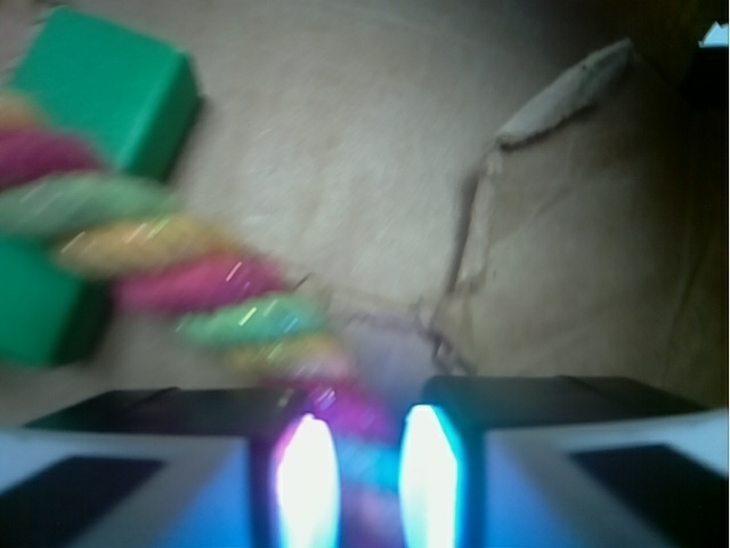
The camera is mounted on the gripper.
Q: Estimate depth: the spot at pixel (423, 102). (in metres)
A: About 0.081 metres.
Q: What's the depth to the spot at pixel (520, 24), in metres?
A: About 0.081 metres.
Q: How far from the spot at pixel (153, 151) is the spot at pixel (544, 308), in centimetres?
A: About 8.3 centimetres.
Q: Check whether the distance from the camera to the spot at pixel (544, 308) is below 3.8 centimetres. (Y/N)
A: N.
